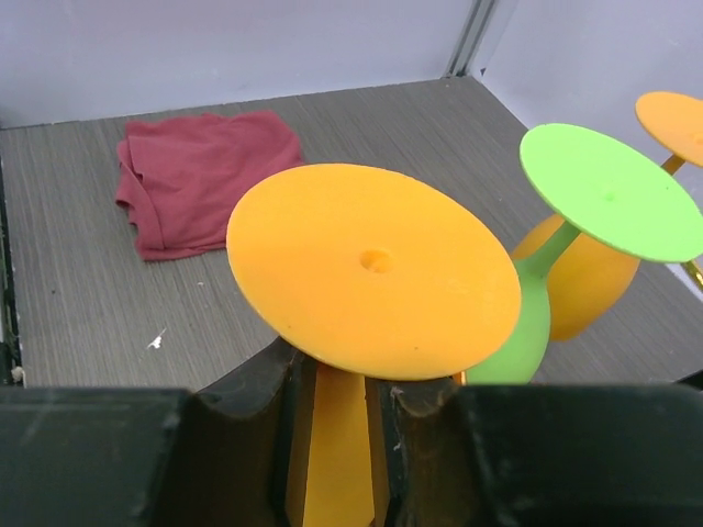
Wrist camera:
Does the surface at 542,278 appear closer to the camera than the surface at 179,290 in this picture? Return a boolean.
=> true
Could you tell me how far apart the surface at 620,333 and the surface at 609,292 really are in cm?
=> 22.5
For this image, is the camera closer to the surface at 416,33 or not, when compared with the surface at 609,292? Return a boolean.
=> false
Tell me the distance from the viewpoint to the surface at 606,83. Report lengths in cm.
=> 58.7
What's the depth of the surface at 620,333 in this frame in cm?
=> 47.6
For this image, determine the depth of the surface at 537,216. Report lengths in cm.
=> 56.6
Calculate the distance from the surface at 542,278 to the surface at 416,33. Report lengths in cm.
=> 62.1
